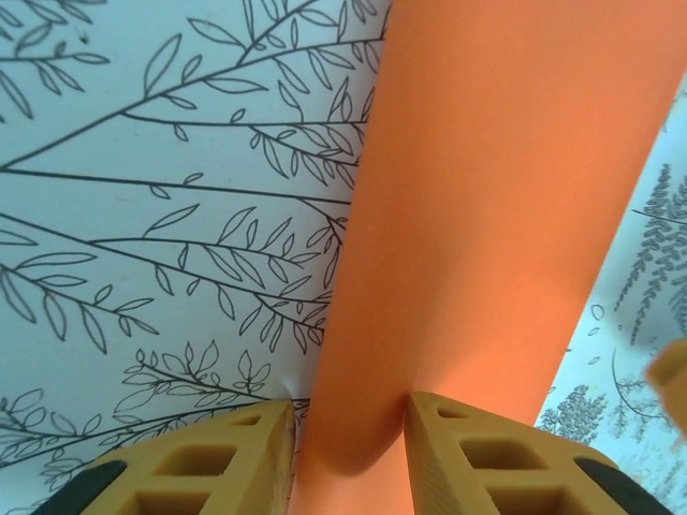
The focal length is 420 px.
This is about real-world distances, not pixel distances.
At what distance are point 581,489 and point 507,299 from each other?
0.181ft

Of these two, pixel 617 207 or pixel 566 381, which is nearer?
pixel 617 207

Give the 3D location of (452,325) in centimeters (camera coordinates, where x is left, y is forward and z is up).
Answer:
(-2.6, 9.7, -1.6)

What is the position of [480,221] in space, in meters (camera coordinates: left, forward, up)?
(-0.030, 0.090, 0.008)

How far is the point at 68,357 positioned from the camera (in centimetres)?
6.7

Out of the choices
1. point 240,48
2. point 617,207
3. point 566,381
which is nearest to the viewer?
point 240,48

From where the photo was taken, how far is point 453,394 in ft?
0.35

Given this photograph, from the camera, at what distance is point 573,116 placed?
0.09 metres

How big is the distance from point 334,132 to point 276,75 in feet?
0.04

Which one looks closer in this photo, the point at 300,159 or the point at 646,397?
the point at 300,159

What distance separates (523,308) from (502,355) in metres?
0.01

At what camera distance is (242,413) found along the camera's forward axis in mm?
82

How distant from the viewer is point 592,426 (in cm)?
17.2

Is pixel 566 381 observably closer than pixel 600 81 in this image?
No

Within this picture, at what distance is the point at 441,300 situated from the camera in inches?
3.62

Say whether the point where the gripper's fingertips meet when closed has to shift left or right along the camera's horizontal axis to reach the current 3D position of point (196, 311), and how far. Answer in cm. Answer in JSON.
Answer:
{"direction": "left", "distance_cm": 2.7}

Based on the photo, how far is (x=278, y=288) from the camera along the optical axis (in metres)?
0.08

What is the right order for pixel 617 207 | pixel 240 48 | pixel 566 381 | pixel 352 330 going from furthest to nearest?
pixel 566 381 → pixel 617 207 → pixel 352 330 → pixel 240 48

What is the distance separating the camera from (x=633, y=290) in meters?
0.14

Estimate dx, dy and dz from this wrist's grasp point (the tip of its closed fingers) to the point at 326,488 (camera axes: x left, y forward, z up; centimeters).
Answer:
(0.5, 0.6, -2.0)

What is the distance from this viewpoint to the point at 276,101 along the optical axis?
67 millimetres

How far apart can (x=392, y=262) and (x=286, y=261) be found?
20 mm

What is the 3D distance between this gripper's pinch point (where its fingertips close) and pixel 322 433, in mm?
7

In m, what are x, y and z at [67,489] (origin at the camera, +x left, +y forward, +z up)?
(0.038, 0.058, -0.032)

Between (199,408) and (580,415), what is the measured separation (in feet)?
0.49

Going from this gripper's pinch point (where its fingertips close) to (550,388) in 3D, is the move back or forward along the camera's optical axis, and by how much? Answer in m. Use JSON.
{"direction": "forward", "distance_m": 0.046}

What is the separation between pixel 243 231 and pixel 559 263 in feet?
0.28
